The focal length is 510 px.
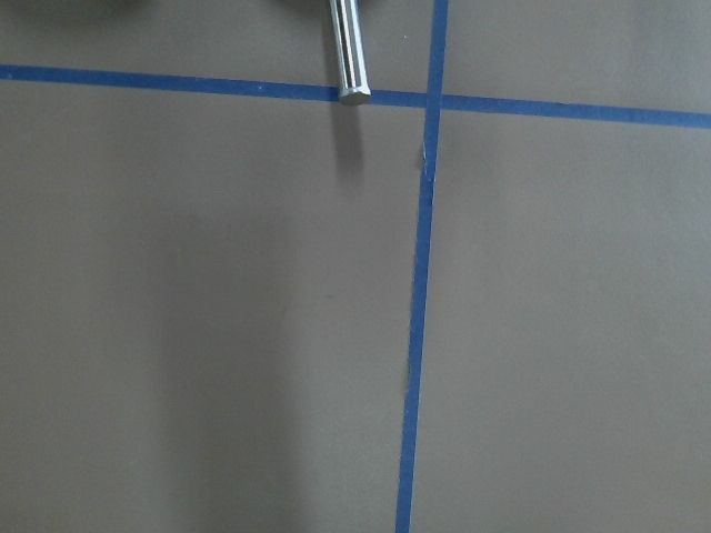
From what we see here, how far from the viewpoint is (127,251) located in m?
0.354

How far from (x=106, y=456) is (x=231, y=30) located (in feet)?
1.010

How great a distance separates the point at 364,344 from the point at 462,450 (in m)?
0.103

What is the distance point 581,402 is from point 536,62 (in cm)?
24.2

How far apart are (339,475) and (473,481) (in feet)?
0.314

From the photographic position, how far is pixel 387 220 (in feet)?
1.176

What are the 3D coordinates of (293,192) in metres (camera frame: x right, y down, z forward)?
(-0.044, -0.050, 0.356)

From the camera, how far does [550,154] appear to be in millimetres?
360

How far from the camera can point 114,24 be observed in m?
0.348

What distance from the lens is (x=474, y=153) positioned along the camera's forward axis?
358mm

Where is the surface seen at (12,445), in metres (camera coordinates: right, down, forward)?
(-0.240, 0.126, 0.356)

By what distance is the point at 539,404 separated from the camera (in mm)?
366

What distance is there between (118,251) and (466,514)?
0.307m

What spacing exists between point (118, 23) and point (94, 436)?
0.285 meters

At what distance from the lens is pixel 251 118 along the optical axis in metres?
0.353

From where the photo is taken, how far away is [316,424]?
0.362 m

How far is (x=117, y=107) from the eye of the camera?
35.1 centimetres

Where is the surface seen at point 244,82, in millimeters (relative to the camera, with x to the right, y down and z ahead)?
(-77, -125, 353)
